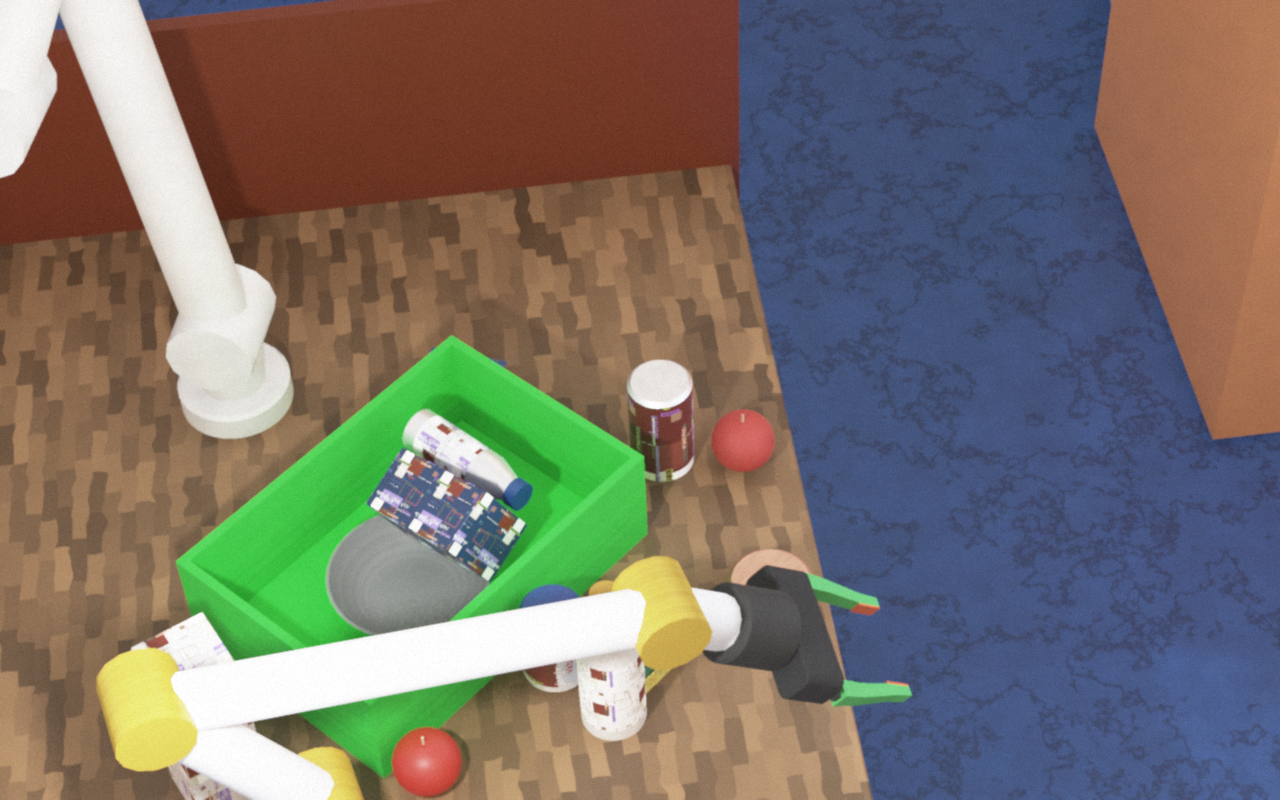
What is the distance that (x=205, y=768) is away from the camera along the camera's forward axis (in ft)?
6.44

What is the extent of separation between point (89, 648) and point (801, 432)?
131.7 cm

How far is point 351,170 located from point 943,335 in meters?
1.12

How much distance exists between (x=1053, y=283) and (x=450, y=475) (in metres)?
1.53

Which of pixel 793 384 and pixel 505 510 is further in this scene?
pixel 793 384

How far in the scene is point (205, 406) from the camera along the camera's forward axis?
256.6cm

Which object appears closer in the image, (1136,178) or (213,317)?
(213,317)

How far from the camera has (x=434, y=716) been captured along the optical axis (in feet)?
7.57

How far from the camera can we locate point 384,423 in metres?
2.47

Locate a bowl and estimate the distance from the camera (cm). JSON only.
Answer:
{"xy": [395, 581], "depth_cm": 243.7}

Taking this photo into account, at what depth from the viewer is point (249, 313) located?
2.51 m

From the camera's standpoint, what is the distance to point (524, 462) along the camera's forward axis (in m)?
2.54

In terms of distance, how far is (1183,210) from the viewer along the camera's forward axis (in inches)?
134.87

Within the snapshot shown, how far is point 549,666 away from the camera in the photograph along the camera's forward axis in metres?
2.31

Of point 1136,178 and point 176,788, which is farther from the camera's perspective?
point 1136,178

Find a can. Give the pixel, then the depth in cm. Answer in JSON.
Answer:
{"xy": [661, 418], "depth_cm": 244.3}

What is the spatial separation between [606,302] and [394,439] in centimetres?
32.7

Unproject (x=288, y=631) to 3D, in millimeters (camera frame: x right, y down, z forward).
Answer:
(-346, 228, 2405)

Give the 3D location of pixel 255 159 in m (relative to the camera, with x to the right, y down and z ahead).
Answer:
(-0.432, -0.270, 2.743)
